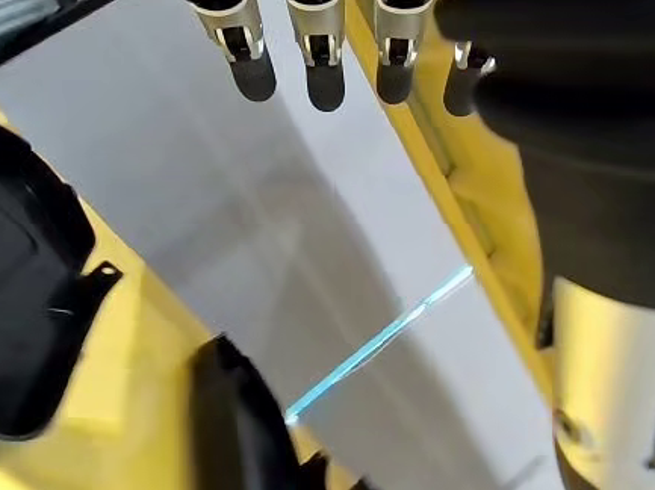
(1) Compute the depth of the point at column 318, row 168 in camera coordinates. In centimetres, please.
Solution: ~91.6 centimetres.
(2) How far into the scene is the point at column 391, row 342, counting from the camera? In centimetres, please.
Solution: ~105.4 centimetres.
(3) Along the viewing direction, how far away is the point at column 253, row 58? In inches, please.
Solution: ~6.6 inches.
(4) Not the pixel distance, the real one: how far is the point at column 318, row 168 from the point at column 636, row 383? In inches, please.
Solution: ~34.1 inches.
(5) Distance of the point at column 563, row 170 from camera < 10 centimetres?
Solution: Yes.
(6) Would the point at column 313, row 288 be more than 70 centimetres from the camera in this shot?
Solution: Yes.
